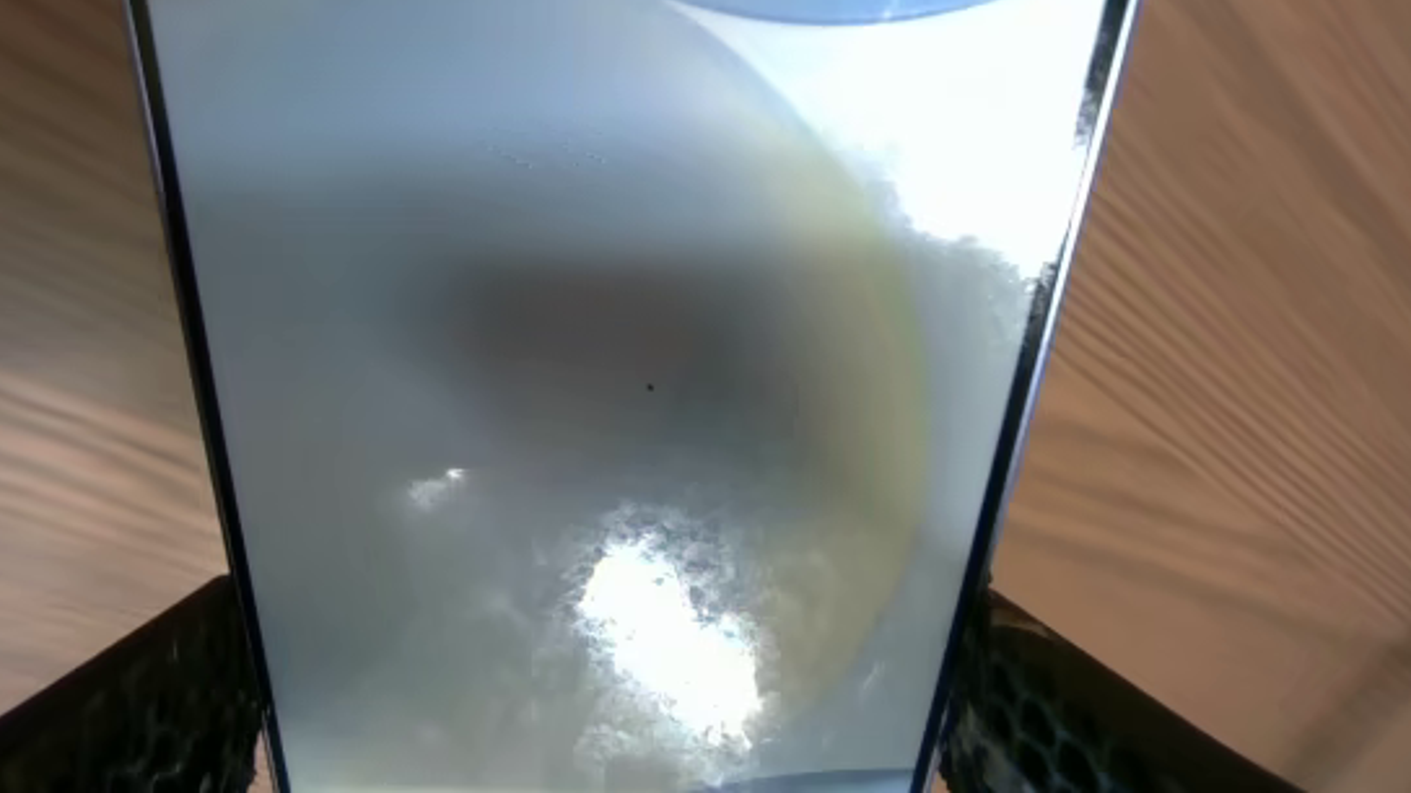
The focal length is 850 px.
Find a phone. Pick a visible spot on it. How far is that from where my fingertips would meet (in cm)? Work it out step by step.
Where the fingertips would meet: pixel (609, 625), depth: about 9.5 cm
Phone: pixel (628, 130), depth: about 6.7 cm
Ahead = object depth - fingertip depth = 6.7 - 9.5 = -2.8 cm
Right of the fingertips: about 0.2 cm
Down from the fingertips: about -4.9 cm
Total distance = sqrt(ahead^2 + right^2 + down^2) = sqrt((-2.8)^2 + 0.2^2 + (-4.9)^2) = 5.6 cm
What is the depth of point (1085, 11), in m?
0.063
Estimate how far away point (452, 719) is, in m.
0.091
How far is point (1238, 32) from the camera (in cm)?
20.6
